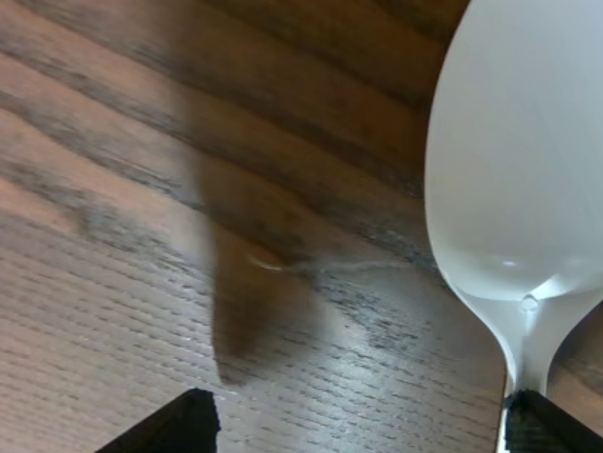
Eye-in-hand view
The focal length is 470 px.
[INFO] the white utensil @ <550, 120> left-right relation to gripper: right
